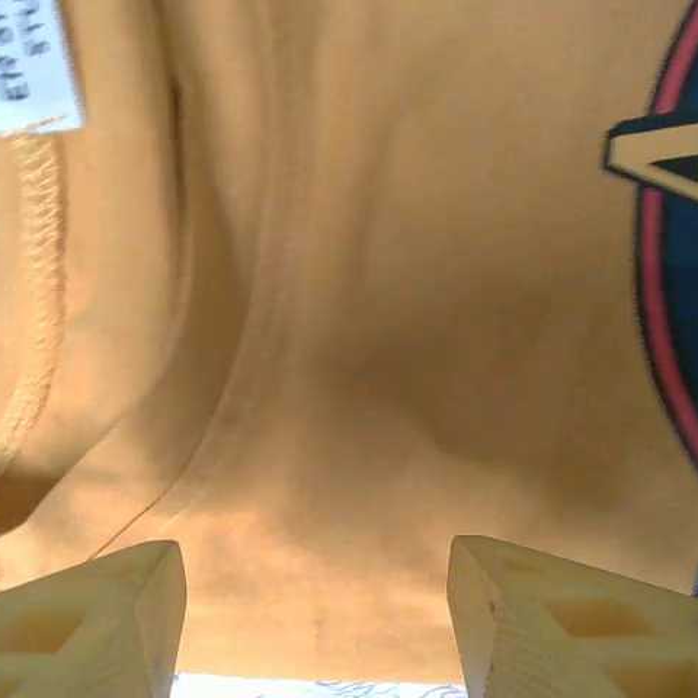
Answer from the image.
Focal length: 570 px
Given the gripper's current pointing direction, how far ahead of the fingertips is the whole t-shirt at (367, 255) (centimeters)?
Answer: About 3.7 centimeters
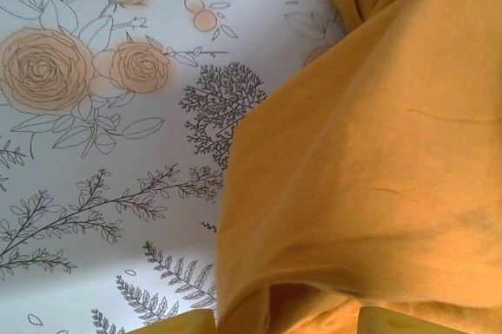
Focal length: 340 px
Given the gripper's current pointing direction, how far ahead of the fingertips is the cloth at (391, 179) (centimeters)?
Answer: About 2.6 centimeters
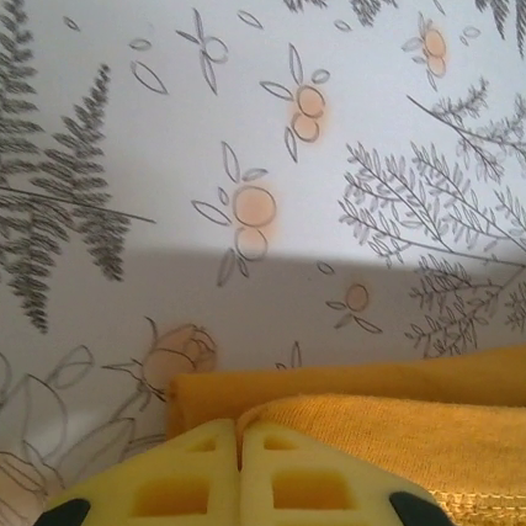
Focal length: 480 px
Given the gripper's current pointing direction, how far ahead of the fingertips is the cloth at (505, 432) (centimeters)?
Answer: About 2.5 centimeters
